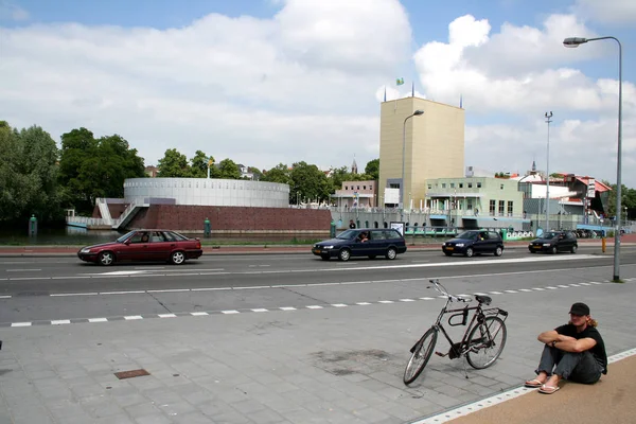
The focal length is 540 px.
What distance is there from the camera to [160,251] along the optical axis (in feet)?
67.9

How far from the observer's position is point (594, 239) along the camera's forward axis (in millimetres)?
62969

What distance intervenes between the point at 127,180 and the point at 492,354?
70293mm

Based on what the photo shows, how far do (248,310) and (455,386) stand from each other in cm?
611

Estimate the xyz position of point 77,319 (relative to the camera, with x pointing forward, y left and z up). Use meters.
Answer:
(10.01, 4.45, -2.00)

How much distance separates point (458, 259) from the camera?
28.5 metres

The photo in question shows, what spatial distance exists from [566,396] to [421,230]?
2174 inches

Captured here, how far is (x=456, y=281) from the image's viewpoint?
59.9 feet

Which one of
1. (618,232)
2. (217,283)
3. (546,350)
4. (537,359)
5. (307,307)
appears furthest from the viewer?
(618,232)

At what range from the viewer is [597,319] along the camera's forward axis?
11.2 m

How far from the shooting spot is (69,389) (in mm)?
5906

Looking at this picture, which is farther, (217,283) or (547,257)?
(547,257)

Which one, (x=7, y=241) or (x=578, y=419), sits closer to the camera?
(x=578, y=419)

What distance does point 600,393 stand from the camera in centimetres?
588

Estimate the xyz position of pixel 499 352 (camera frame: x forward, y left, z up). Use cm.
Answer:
(745, -251, -194)

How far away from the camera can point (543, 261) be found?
94.1ft

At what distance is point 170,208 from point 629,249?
4558 centimetres

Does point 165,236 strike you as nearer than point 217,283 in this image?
No

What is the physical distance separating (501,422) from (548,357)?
148 centimetres

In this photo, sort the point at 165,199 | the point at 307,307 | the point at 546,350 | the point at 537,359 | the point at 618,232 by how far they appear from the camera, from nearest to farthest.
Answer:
1. the point at 546,350
2. the point at 537,359
3. the point at 307,307
4. the point at 618,232
5. the point at 165,199

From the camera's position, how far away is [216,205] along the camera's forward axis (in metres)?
66.0

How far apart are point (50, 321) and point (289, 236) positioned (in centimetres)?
5494

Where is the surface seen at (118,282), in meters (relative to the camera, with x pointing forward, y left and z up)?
(15.39, 5.70, -2.01)
